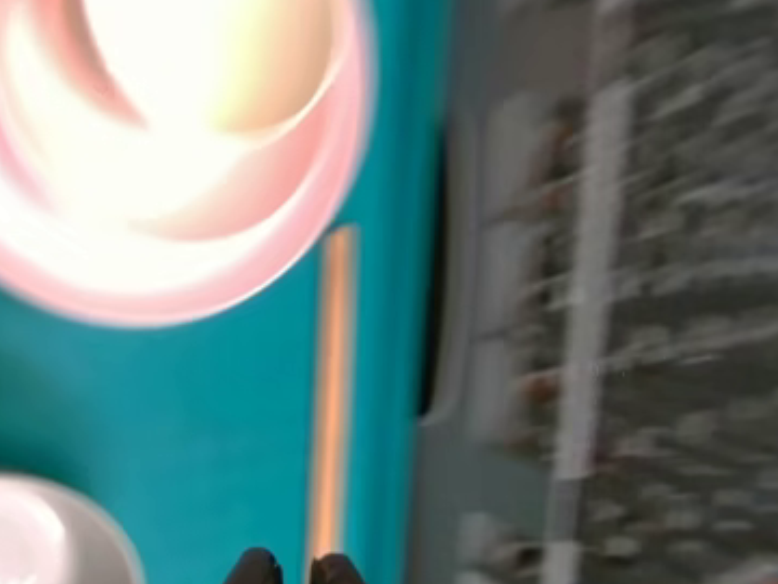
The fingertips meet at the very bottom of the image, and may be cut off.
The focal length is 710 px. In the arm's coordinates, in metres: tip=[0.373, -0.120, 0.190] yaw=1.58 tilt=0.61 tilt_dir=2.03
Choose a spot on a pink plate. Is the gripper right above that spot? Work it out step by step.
Pink plate: pixel (111, 275)
Where the gripper would land: (11, 331)
Offset right in the image ≈ 0.034 m
Offset up in the image ≈ 0.021 m
Image right, in the arm's axes = (cos(yaw), sin(yaw)) = (cos(1.58), sin(1.58)) = (-0.009, 1.000)
Image up, in the arm's axes = (-sin(yaw), cos(yaw)) = (-1.000, -0.009)
Move = offset right × image right + offset up × image up = 0.034 × (-0.009, 1.000) + 0.021 × (-1.000, -0.009) = (-0.021, 0.034) m
Target = tip + move = (0.373, -0.120) + (-0.021, 0.034) = (0.352, -0.086) m
Distance to move = √((-0.021)² + 0.034²) = 0.040 m
Lined up (within 0.02 m)? 0.040 ≥ 0.02, so no
